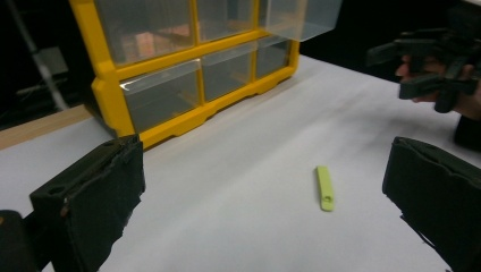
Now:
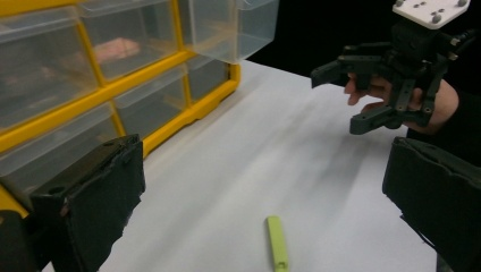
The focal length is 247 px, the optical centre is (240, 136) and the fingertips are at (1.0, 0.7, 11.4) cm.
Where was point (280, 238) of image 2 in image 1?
[327, 180]
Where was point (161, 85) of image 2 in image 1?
[237, 54]
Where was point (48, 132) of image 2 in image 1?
[158, 70]
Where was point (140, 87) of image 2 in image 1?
[221, 52]
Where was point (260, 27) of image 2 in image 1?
[325, 12]
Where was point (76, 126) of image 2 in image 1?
[176, 71]
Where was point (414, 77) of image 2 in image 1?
[466, 54]
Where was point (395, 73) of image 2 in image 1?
[448, 52]
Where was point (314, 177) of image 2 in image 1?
[360, 145]
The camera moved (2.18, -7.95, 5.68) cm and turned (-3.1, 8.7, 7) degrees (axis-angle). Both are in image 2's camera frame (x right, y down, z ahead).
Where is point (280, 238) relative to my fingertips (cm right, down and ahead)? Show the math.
Match in image 1: (327, 180)
Lens distortion: small
Corrected for the turn = (327, 180) rotated by (3.1, -8.7, -7) degrees = (290, 157)
Shift in y = 157 - 238 = -81 px
Pixels from centre = 157 - 136 = 21 px
Depth = (focal length · move down - pixels from centre · move ahead) / shift = (247 · (-7.95) - 21 · 5.68) / (-81) = (-1963.65 - 119.28) / (-81) = -2082.93 / (-81) = 25.7 cm
Right of the camera = (x - centre x) · depth / focal length = (280 - 240) · 25.7 / 247 = 4.2 cm
Down from the camera = (y - centre y) · depth / focal length = (238 - 136) · 25.7 / 247 = 10.6 cm
From the fingertips = (right, down, depth) - fingertips = (4.2, 10.6, 25.7) - (1.0, 0.7, 11.4) = (3.2, 9.9, 14.3) cm
Between the fingers? no
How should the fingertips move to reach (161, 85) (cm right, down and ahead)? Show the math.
Match in image 1: (237, 54)
Lens distortion: small
Corrected for the turn = (237, 54) rotated by (3.1, -8.7, -7) degrees = (188, 41)
Shift in y = 41 - 85 = -44 px
Pixels from centre = 41 - 136 = -95 px
Depth = (focal length · move down - pixels from centre · move ahead) / shift = (247 · (-7.95) - (-95) · 5.68) / (-44) = (-1963.65 - (-539.6)) / (-44) = -1424.05 / (-44) = 32.4 cm
Right of the camera = (x - centre x) · depth / focal length = (161 - 240) · 32.4 / 247 = -10.4 cm
Down from the camera = (y - centre y) · depth / focal length = (85 - 136) · 32.4 / 247 = -6.7 cm
From the fingertips = (right, down, depth) - fingertips = (-10.4, -6.7, 32.4) - (1.0, 0.7, 11.4) = (-11.4, -7.4, 21.0) cm
Between the fingers? no
